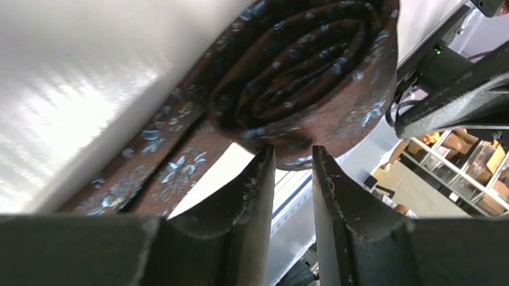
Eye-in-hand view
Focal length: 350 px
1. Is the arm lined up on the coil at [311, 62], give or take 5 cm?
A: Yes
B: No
A
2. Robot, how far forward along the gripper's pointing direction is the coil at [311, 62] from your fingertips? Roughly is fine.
2 cm
